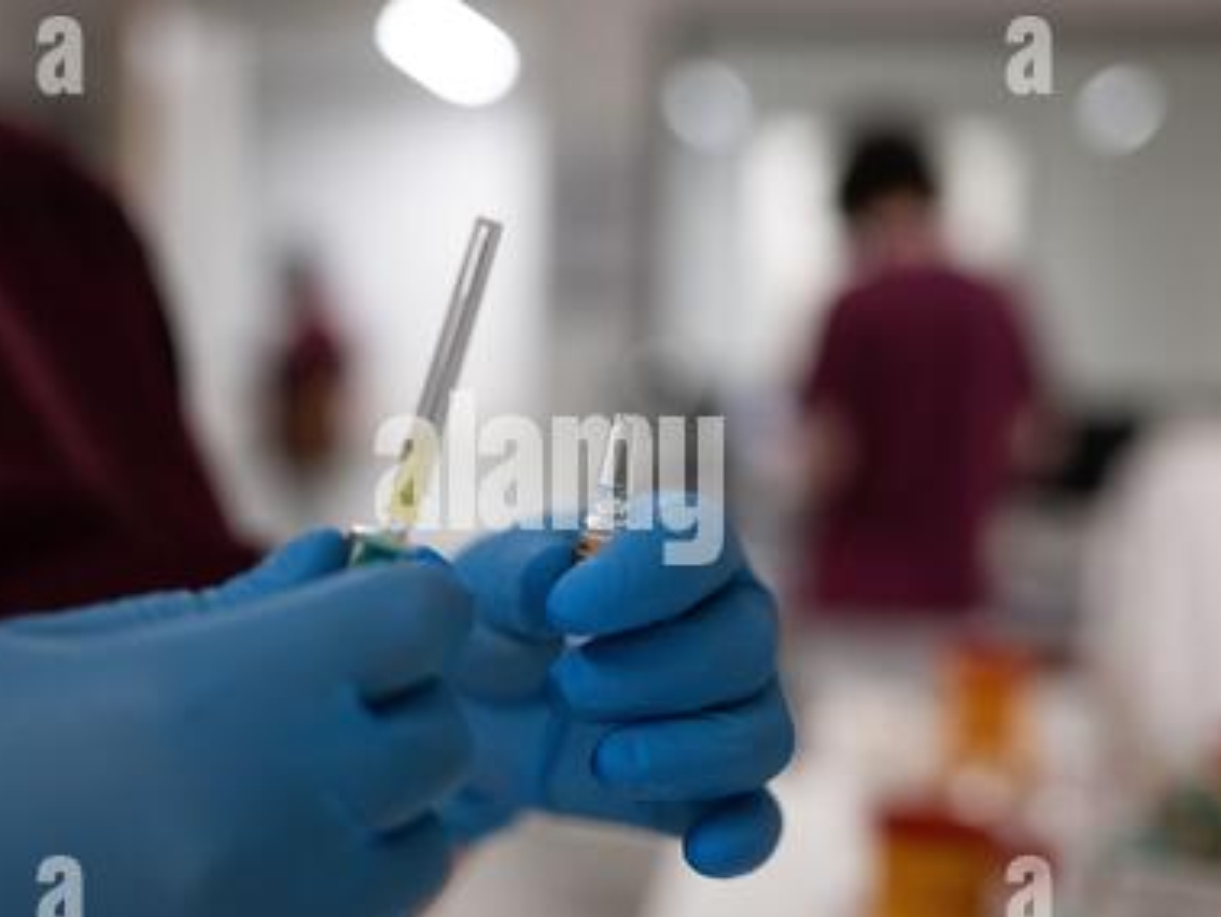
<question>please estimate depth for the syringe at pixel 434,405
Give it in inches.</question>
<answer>It's 18.2 in away.</answer>
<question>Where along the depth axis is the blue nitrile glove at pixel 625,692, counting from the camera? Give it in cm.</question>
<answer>Close to 47.7 cm.</answer>
